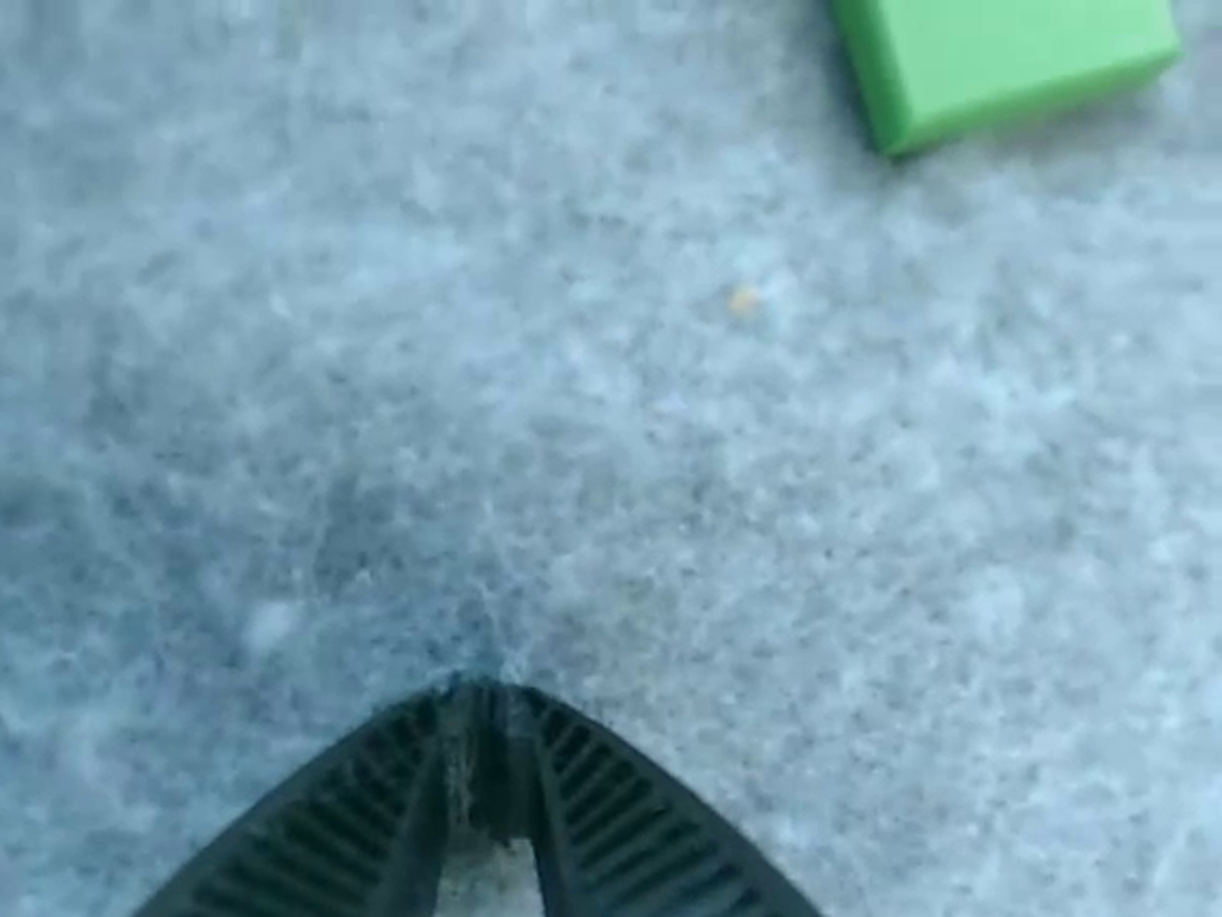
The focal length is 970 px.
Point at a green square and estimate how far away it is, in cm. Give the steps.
Location: (948, 65)
Edges: (857, 76), (1152, 76)
Size in the image = 1152 − 857 = 295 px
Physical size ≈ 3.9 cm
Depth = focal length × physical size / size in the image = 970 × 3.9 / 295 = 12.8 cm
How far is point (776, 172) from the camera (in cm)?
12.8
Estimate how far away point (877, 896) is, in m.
0.128
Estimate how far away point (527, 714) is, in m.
0.113
